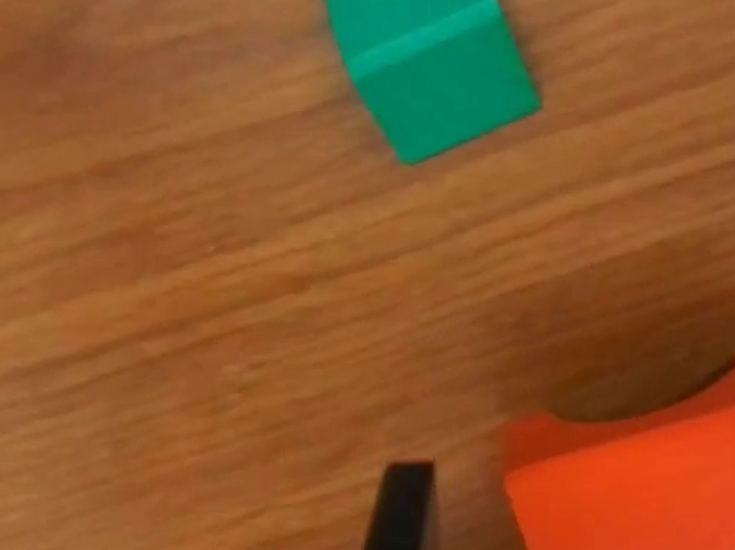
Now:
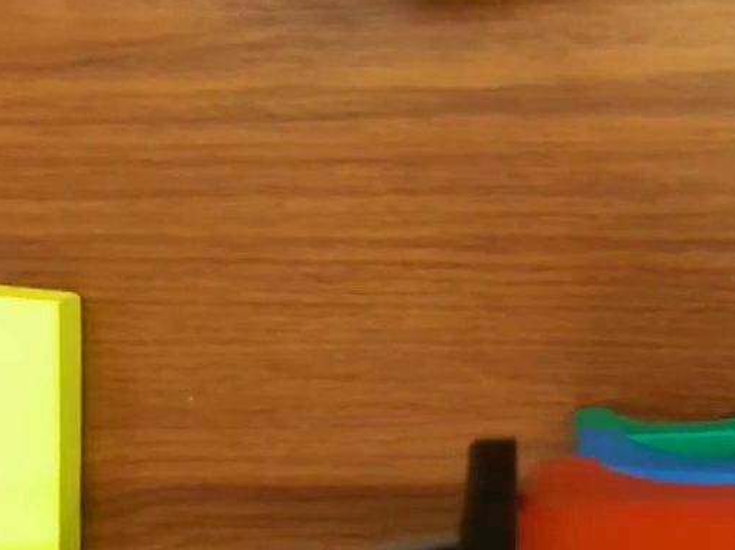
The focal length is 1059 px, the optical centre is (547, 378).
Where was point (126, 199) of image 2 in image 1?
out of view
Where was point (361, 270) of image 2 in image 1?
out of view
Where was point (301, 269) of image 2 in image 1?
out of view
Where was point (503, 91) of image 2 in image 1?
out of view
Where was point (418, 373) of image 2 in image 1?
out of view
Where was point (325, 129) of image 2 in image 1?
out of view
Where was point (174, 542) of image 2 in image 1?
out of view
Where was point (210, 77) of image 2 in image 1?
out of view
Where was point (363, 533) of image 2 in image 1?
out of view
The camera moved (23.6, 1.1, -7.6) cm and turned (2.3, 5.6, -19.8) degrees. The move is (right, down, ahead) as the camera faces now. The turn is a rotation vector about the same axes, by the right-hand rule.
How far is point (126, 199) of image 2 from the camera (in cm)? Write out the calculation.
In image 1: out of view, so can't triangulate
Estimated depth ≈ 28.7 cm
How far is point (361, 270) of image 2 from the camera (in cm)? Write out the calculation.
In image 1: out of view, so can't triangulate
Estimated depth ≈ 28.9 cm
